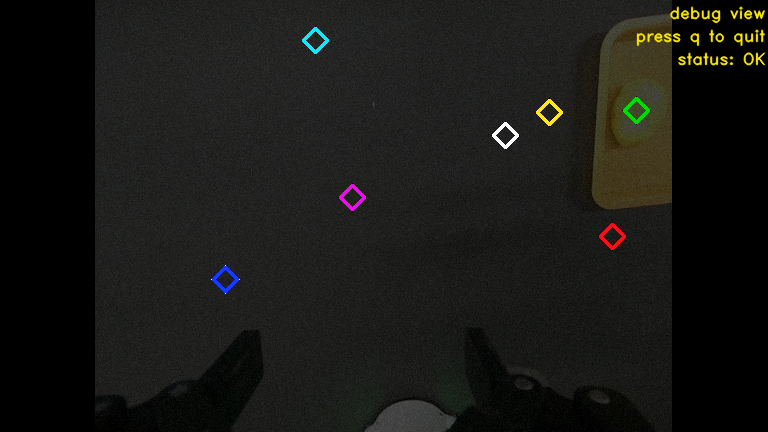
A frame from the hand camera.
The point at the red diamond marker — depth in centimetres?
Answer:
55.8 cm
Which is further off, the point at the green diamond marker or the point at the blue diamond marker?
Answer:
The point at the blue diamond marker
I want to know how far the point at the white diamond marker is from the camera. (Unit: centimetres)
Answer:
51.2 cm
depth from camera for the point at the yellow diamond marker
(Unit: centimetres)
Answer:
50.5 cm
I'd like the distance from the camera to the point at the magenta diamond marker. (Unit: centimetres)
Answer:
53.4 cm
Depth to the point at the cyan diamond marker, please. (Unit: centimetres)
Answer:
47.2 cm
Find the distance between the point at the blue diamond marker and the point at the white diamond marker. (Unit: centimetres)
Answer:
49.3 cm
